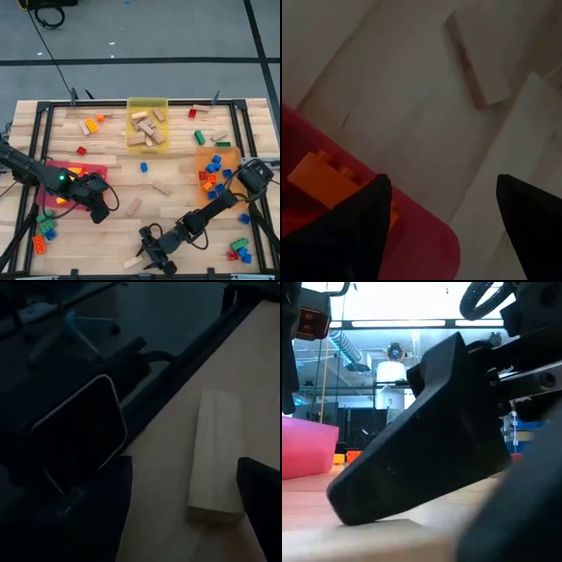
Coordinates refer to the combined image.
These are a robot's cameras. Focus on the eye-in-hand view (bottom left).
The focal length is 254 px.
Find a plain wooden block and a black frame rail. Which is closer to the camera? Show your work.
Plain wooden block: pixel (215, 455), depth ≈ 12.0 cm
Black frame rail: pixel (180, 360), depth ≈ 19.1 cm
Depths: 12.0 < 19.1
Closer to the camera: plain wooden block
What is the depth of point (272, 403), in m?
0.159
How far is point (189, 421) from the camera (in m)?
0.150
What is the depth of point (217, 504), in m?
0.104
